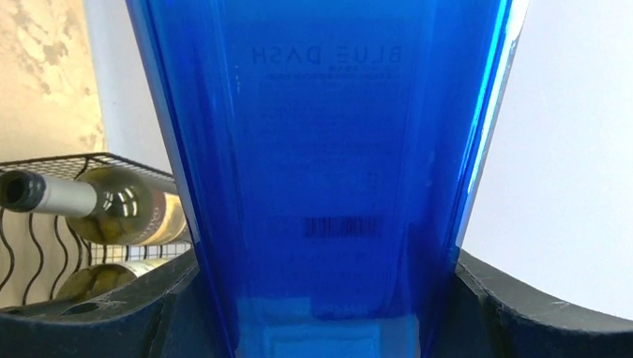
How far does the camera sit from the spot at pixel 207,78? -> Close to 6.5 centimeters.
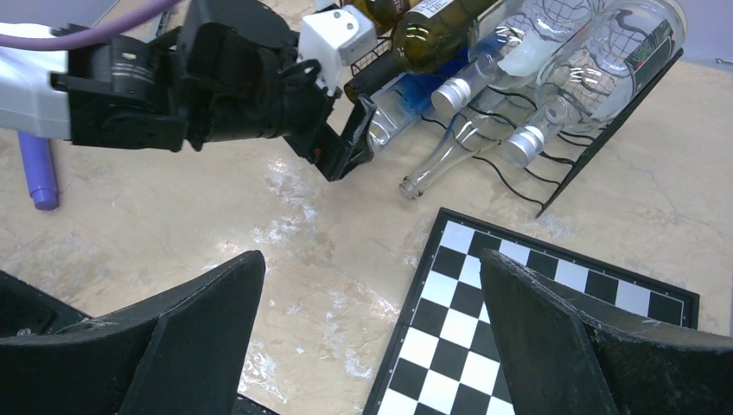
How far does the camera sit from the spot at pixel 150,154? -> Close to 58.6 centimeters.
